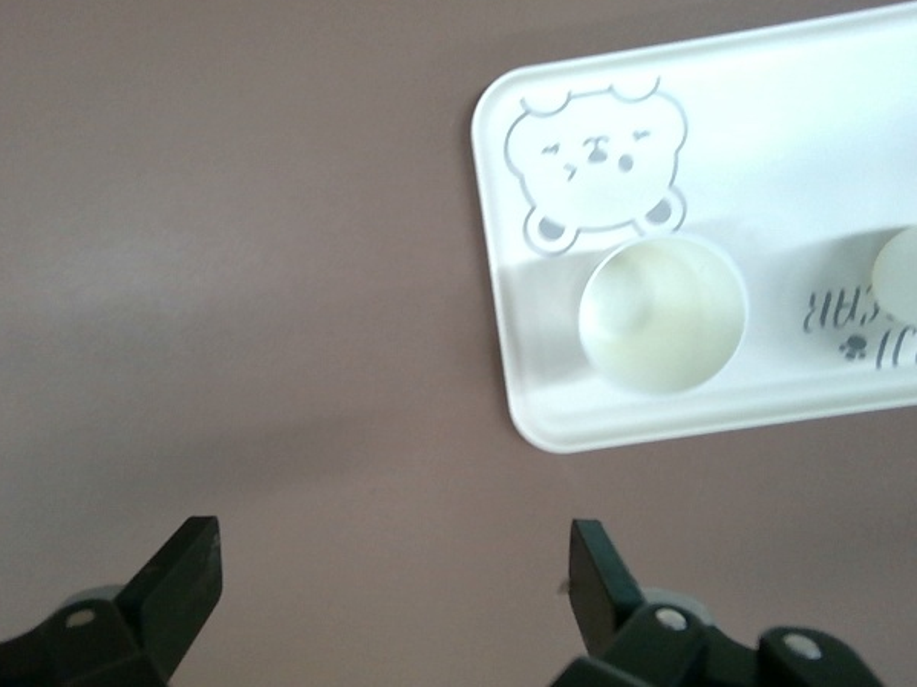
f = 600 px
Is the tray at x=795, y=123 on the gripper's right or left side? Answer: Right.
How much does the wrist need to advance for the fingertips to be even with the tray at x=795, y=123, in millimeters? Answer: 183 millimeters.
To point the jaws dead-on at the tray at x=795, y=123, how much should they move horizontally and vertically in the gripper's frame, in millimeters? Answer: Right 215 millimeters / up 162 millimeters.
